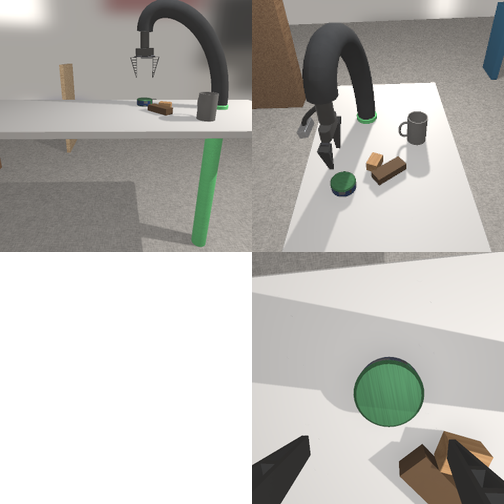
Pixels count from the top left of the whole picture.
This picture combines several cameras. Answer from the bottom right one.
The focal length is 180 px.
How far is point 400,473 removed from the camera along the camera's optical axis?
0.829 ft

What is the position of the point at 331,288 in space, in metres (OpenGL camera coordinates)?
(-0.054, 0.107, -0.226)

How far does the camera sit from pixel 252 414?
0.905 feet

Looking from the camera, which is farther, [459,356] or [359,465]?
[359,465]

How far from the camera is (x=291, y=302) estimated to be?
23.4 cm

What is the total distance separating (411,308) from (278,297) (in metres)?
0.162

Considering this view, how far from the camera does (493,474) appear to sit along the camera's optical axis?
0.240ft

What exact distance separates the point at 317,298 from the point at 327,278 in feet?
0.090

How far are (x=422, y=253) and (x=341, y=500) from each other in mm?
1151

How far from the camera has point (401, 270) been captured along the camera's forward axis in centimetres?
21.5

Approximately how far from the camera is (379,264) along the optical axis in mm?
215

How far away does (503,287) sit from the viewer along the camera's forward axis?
0.686ft

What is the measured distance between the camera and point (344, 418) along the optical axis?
267 millimetres

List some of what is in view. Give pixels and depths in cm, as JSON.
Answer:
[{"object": "block", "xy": [467, 443], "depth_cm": 24.3}, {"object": "can", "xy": [389, 392], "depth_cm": 21.6}]

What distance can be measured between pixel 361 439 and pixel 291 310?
19.4 centimetres

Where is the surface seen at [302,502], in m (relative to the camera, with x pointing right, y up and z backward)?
(-0.120, -0.200, -0.309)

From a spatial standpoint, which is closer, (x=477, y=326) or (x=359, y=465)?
(x=477, y=326)
